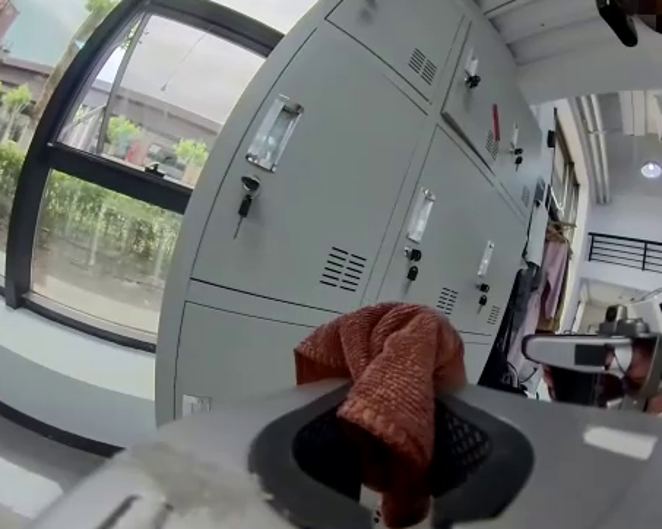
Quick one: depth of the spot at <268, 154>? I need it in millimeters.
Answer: 262 mm
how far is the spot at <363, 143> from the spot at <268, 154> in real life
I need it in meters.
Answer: 0.142 m
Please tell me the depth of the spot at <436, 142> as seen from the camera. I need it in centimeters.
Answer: 35.8 cm
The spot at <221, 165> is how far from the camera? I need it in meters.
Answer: 0.244 m
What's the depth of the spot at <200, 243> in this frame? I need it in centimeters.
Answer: 25.5 cm
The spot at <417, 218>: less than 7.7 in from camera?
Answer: nope
